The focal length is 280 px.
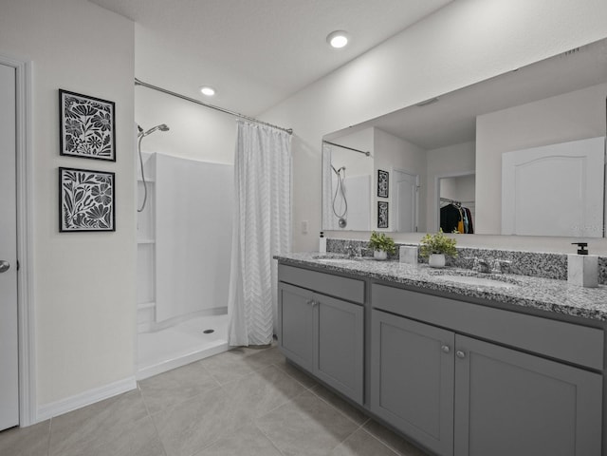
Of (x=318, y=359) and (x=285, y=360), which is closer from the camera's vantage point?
(x=318, y=359)

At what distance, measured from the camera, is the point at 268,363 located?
2.28m

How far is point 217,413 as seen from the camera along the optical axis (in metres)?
1.67

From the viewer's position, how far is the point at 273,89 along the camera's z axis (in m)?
2.83

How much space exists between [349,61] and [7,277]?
2.71m

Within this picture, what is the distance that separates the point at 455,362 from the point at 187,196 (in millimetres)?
2952

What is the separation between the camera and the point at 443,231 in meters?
1.81

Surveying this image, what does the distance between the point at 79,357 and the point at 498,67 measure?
9.79 feet

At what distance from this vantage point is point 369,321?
4.99 feet

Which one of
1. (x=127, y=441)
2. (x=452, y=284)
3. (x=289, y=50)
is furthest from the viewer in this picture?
(x=289, y=50)

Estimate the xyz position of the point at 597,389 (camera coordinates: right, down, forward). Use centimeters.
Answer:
(89, 48, 85)

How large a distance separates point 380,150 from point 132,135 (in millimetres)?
1761

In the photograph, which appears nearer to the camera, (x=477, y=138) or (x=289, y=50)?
(x=477, y=138)

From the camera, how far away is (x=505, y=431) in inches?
40.5

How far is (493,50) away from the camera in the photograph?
1.56 metres

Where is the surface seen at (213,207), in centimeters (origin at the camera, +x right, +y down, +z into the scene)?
(-108, -25, 339)

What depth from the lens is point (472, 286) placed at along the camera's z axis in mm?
1127

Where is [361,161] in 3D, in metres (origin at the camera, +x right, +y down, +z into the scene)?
(0.47, -0.53, 2.26)

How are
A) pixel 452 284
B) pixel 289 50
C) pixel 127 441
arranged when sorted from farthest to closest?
pixel 289 50 > pixel 127 441 > pixel 452 284

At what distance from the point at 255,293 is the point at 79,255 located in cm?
133

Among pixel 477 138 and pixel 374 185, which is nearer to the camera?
pixel 477 138

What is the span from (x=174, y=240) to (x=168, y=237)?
0.07 m

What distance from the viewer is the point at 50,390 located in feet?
5.43
